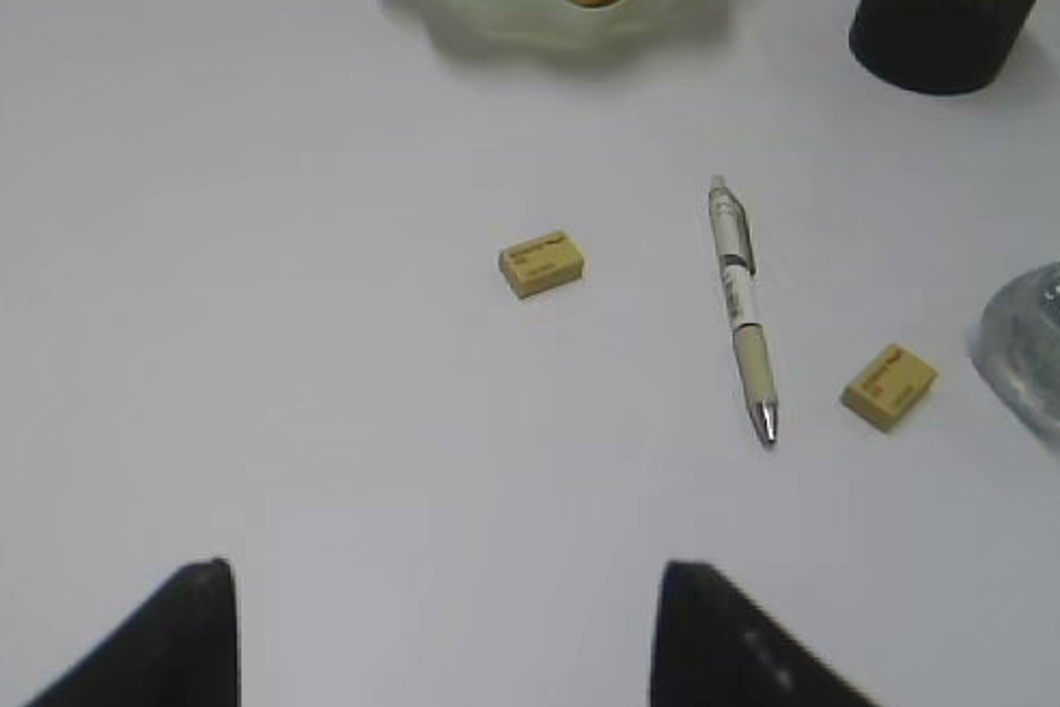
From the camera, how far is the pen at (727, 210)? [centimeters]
approximately 47.9 centimeters
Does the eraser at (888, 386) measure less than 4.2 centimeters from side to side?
yes
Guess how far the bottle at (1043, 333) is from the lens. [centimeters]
approximately 39.9 centimeters
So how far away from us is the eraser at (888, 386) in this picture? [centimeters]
approximately 41.4 centimeters
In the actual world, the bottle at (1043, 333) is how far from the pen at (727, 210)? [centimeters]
approximately 13.6 centimeters
